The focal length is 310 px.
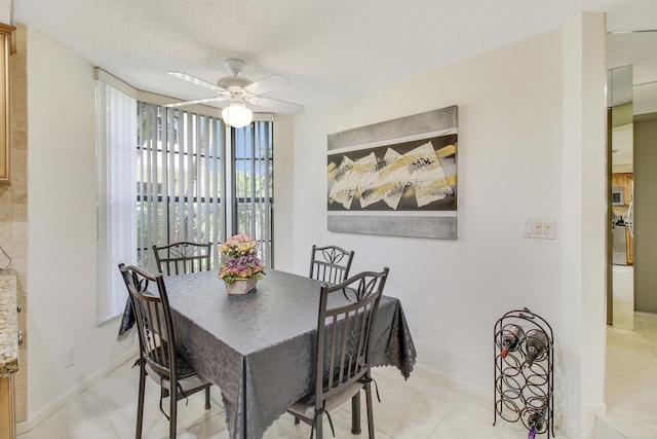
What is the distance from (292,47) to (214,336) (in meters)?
1.86

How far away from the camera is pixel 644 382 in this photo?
7.01 feet

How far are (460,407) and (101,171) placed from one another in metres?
3.21

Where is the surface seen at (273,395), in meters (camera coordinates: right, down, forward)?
(-0.22, 0.69, 1.22)

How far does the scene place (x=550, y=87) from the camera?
191cm

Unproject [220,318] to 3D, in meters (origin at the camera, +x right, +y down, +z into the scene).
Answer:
(-0.53, 0.48, 1.52)

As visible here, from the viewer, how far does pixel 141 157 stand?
9.74 feet

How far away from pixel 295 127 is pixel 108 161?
6.14 ft

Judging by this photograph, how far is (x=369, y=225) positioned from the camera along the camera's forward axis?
281cm

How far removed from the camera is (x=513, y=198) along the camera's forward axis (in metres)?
2.06

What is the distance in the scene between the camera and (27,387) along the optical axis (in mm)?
1896

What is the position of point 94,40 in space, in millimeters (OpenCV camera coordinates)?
(-1537, -1176, 2039)

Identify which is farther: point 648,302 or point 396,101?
point 648,302

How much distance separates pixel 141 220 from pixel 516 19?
3.32 meters

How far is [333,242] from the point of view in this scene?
10.5ft

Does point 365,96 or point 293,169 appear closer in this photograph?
point 365,96

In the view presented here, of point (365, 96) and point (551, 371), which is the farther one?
point (365, 96)

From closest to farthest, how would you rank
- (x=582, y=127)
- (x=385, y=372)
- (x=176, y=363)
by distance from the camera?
(x=176, y=363)
(x=582, y=127)
(x=385, y=372)

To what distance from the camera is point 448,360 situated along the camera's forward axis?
7.73 feet

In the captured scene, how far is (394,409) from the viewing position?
6.80 feet

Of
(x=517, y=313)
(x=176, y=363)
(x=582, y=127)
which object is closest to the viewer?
(x=176, y=363)

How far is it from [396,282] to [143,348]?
188 centimetres

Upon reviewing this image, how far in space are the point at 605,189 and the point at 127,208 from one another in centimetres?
351
